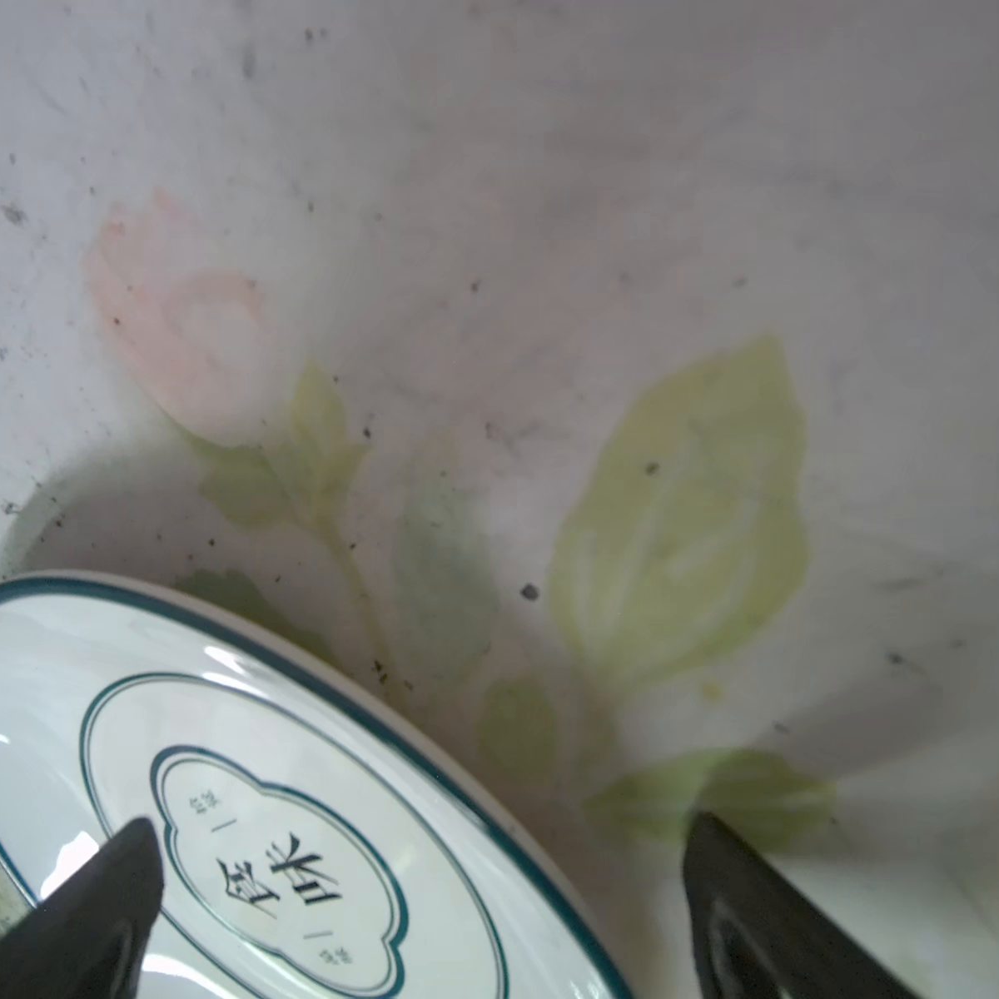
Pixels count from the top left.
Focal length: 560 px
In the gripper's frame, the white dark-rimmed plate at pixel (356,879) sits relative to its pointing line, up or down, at 3.9 centimeters down.
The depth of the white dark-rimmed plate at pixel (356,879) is 13.0 centimeters.
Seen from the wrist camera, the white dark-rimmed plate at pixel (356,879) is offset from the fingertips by 1.4 centimeters left.
